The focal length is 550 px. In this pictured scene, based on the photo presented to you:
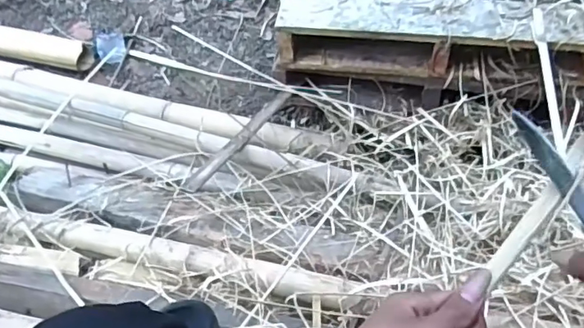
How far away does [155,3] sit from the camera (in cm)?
160.8

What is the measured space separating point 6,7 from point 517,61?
1.386 metres

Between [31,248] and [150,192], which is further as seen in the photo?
[150,192]

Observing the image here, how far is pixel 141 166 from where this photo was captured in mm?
1113

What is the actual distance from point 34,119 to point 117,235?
1.688ft

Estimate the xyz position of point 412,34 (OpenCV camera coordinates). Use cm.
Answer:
(22.8, -24.3, 102.7)

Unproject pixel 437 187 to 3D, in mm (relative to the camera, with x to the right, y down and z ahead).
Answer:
(254, 41, 950)

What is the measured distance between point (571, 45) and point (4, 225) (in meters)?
1.086

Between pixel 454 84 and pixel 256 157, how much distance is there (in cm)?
42.2

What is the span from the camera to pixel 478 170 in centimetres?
98.8

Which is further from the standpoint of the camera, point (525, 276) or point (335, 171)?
point (335, 171)

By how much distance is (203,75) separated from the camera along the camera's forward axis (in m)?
1.473

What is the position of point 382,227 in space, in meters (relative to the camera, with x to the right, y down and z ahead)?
(0.153, 0.107, 0.922)

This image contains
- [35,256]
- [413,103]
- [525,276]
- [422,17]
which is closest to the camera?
[525,276]

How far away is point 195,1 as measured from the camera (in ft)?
5.317

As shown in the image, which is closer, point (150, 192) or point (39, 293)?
point (39, 293)

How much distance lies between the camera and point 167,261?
0.899 meters

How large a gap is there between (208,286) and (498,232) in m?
0.469

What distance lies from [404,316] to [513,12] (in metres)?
0.859

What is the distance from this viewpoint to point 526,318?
741mm

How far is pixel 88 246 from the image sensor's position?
954 millimetres

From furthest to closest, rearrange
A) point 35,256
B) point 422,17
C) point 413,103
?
point 413,103, point 422,17, point 35,256

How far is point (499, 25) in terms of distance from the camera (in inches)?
39.64
